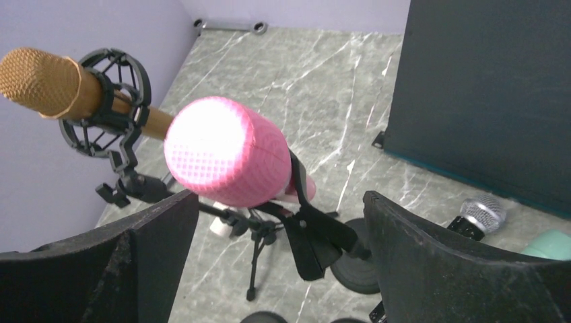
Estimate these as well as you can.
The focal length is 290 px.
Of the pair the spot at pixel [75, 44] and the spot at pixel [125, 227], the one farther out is the spot at pixel [75, 44].
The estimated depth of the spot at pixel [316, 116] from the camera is 56.2cm.
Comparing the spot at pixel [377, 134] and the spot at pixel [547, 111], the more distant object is the spot at pixel [377, 134].
